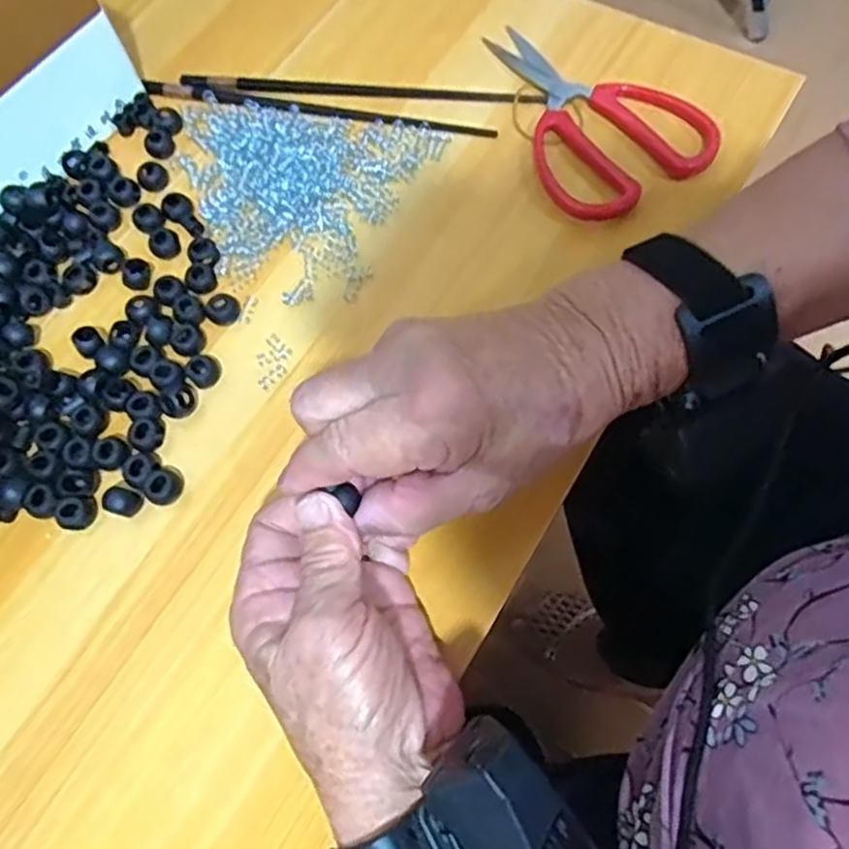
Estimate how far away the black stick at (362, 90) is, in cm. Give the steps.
Endpoints: (180, 81), (546, 99)
Physical size ~ 23.4 cm
Apparent size = sqrt((546 - 180)**2 + (99 - 81)**2) = 366 px
Focal length ~ 700 px
Depth = focal length * physical size / apparent size = 700 * 23.4 / 366 = 44.8 cm
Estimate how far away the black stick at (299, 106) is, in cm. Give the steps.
Endpoints: (145, 86), (496, 131)
Physical size ~ 22.4 cm
Apparent size = sqrt((496 - 145)**2 + (131 - 86)**2) = 354 px
Depth = focal length * physical size / apparent size = 700 * 22.4 / 354 = 44.3 cm
